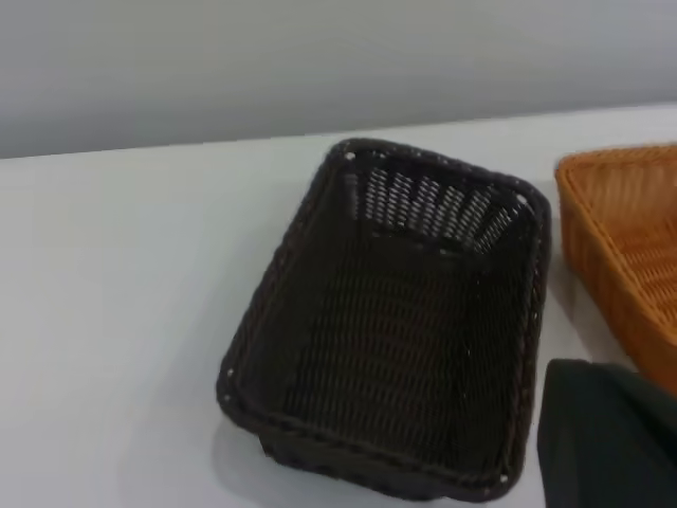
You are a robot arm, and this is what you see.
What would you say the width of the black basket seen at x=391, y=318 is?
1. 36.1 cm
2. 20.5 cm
2
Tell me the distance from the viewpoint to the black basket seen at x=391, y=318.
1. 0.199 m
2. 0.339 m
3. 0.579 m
3
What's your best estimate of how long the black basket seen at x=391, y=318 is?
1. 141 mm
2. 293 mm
2
